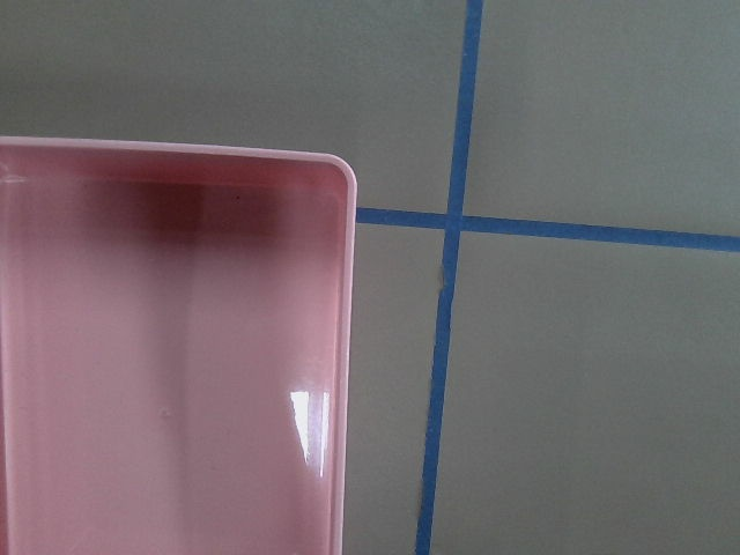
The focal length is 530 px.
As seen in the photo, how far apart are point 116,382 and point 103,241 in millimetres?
95

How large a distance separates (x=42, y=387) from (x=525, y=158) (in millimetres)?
358

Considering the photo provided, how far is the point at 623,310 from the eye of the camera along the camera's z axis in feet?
1.200

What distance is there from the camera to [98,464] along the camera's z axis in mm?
367

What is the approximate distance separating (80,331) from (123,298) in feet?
0.120

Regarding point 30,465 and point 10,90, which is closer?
point 10,90

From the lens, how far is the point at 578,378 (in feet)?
1.213

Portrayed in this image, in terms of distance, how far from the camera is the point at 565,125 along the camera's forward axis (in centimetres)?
35.2

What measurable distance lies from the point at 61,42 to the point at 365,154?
0.206 m

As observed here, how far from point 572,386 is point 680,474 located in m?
0.103

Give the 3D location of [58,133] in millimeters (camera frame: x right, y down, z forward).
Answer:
(-202, -92, 345)

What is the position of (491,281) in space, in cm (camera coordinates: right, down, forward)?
(8.1, 0.4, 36.1)

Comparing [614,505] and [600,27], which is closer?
[600,27]

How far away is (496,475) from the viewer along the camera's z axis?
0.376 meters

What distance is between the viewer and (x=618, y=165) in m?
0.355

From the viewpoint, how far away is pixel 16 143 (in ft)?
0.814

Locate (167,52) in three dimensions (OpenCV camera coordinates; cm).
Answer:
(-13.1, -14.3, 34.1)

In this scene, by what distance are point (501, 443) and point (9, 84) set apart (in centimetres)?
40.3

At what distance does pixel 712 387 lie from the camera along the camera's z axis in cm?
37.3

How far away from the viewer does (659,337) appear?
0.368 meters

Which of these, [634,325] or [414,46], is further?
[634,325]
